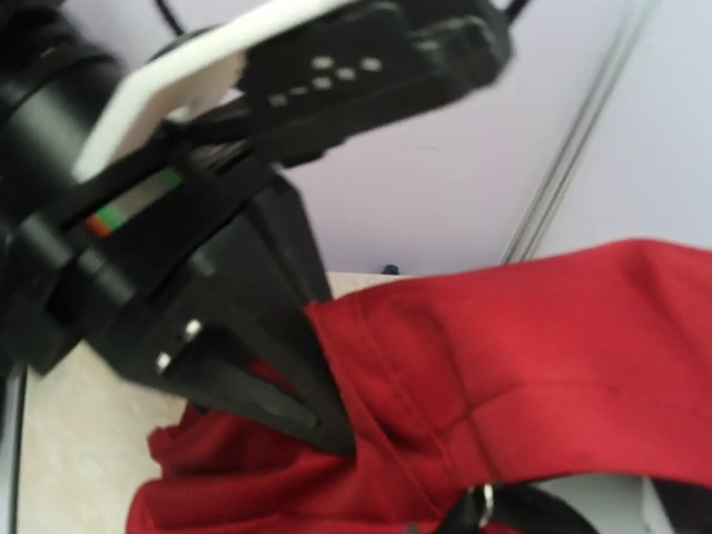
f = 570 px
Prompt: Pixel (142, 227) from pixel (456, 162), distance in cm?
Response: About 72 centimetres, straight-line.

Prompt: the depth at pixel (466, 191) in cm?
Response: Pixel (466, 191) sits about 84 centimetres away.

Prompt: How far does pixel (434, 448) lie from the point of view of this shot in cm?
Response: Around 13 centimetres.

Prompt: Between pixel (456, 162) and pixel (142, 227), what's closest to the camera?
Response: Pixel (142, 227) is closer.

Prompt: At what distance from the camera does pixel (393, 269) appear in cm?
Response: It's 87 centimetres away.

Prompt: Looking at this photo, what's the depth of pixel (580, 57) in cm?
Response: It's 76 centimetres away.

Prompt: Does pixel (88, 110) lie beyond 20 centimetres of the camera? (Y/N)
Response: N

